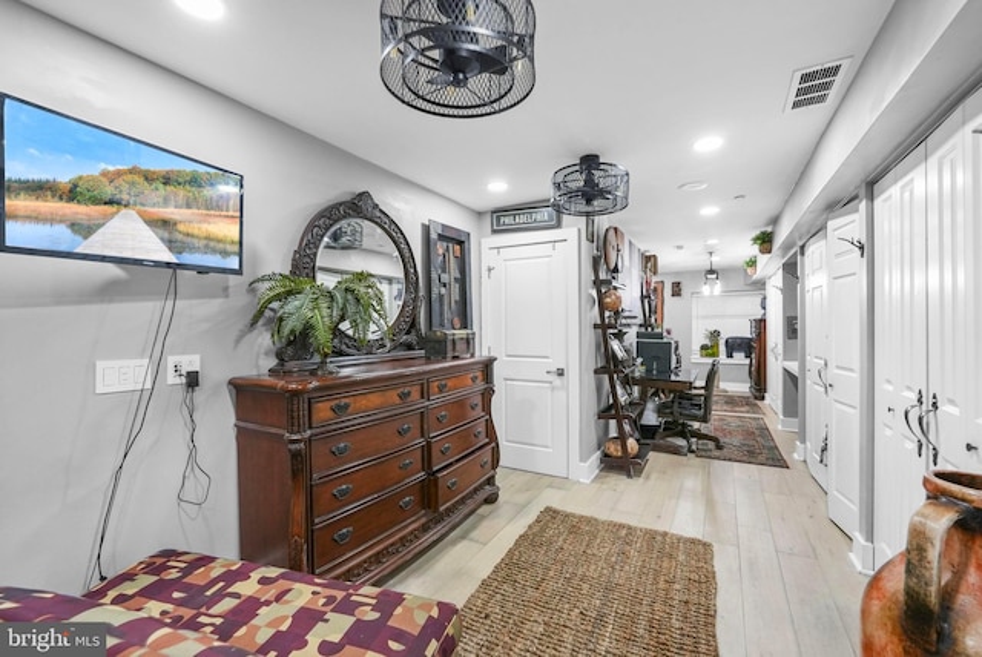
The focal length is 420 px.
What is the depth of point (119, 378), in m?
1.65
